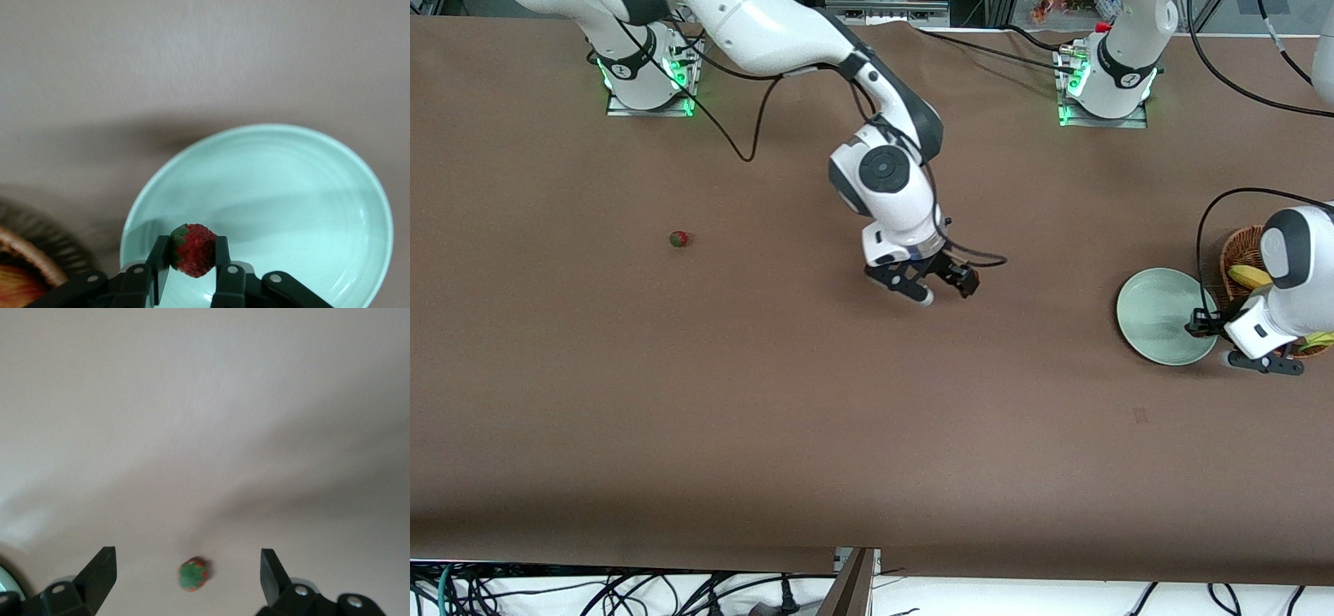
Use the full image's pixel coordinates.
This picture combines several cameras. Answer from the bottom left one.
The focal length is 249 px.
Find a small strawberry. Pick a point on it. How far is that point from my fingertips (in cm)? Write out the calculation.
Where the fingertips would meet: pixel (190, 553), depth ≈ 16.4 cm
Small strawberry: pixel (192, 573), depth ≈ 26.7 cm
Forward = object depth - fingertip depth = 26.7 - 16.4 = 10.3 cm
Right of the fingertips ≈ -0.4 cm
Down from the fingertips ≈ 5.9 cm
Distance = √(forward² + right² + down²) = √(10.3² + (-0.4)² + 5.9²) = 11.9 cm
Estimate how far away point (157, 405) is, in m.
0.245
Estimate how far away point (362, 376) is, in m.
0.188
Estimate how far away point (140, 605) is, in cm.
31.4
